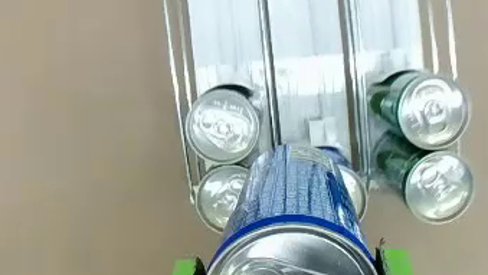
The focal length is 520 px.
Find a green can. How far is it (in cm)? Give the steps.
Location: (435, 185)
Endpoints: (400, 193), (450, 153)
Apparent span = √((450 − 400)² + (193 − 153)²) = 64 px
Physical span ≈ 4.5 cm
Distance = focal length × physical span / apparent span = 520 × 4.5 / 64 = 36.6 cm
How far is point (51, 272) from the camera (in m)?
0.53
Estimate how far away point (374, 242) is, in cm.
50.3
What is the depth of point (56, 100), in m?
0.50
